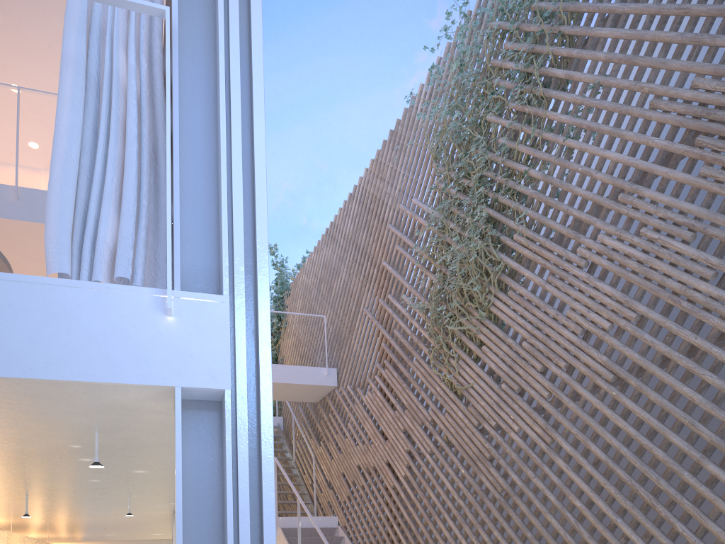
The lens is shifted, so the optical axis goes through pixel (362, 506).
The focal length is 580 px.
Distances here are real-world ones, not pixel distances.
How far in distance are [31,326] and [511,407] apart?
2.45 m

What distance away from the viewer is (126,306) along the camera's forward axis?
939mm

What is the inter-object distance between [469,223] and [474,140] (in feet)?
1.58

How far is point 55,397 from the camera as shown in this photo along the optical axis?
3.20 ft

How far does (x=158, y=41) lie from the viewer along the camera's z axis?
1.14 metres

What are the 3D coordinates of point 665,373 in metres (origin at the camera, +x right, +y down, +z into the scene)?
(1.12, -0.49, 2.15)

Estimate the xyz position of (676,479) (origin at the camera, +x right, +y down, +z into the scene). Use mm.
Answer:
(1963, -170, 3642)

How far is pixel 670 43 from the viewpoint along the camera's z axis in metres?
2.22

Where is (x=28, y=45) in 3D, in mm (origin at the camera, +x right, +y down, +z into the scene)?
(-1755, -2421, 3063)

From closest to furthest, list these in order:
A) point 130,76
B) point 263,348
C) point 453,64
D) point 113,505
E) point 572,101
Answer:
point 263,348, point 130,76, point 113,505, point 572,101, point 453,64

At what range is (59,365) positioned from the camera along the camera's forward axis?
0.90 m

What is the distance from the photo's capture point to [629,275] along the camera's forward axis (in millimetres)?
2299

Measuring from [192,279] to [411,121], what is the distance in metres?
3.80

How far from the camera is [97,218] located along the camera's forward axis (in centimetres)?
106

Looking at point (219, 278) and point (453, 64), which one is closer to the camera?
point (219, 278)

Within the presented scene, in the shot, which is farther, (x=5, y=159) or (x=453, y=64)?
(x=5, y=159)

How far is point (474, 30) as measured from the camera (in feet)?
11.3

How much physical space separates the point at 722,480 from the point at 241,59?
183cm

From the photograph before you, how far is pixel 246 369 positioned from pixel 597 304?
198cm

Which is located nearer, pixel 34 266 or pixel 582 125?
pixel 582 125

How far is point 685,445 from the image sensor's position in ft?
6.81

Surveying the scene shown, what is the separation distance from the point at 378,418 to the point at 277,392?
134 cm

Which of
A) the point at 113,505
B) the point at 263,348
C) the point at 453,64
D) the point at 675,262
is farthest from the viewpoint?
the point at 453,64
